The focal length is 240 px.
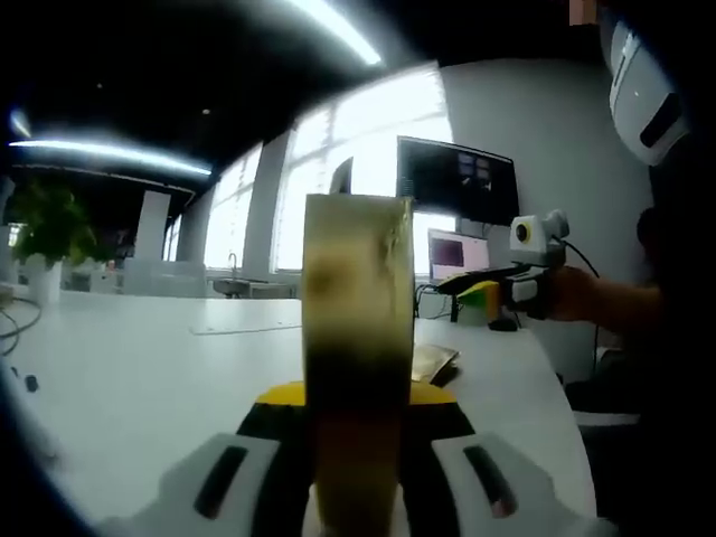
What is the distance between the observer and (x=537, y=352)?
370 mm

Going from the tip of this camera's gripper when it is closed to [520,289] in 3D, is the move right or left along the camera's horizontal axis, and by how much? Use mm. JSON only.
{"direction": "right", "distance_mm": 184}

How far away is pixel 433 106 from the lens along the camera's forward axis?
1.387 m

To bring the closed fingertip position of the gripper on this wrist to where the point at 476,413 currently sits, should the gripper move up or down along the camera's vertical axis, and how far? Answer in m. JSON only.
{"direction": "down", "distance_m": 0.092}

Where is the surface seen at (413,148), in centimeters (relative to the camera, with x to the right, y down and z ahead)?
(24.4, -56.0, 93.5)

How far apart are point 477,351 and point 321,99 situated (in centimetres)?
286.0

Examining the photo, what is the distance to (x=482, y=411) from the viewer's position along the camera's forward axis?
0.626ft

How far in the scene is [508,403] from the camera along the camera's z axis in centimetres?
19.7

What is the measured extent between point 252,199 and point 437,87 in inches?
99.85

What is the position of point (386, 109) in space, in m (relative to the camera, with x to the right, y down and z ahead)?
(0.234, -1.388, 1.641)

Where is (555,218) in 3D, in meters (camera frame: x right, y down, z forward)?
(0.249, -0.069, 0.217)

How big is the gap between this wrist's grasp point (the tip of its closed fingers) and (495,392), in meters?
0.225

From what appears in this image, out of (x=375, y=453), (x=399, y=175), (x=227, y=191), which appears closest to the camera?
(x=375, y=453)

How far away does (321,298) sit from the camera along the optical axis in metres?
0.071

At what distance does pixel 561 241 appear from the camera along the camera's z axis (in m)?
0.212

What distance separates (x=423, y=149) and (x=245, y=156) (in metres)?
3.455

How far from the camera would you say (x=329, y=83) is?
2.064m

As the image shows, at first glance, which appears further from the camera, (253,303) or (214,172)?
(214,172)

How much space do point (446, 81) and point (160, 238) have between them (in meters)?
6.021

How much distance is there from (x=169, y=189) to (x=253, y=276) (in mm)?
4346

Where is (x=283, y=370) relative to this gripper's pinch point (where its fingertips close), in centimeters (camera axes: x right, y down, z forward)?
(-10.0, 8.2, 16.6)

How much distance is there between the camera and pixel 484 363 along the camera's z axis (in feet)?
1.130

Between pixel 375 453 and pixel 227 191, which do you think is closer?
pixel 375 453

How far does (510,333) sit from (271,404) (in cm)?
70.2

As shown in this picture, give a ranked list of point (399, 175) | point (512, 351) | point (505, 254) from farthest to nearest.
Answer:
point (505, 254) → point (399, 175) → point (512, 351)

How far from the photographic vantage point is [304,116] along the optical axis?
2313 mm

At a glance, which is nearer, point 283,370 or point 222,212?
point 283,370
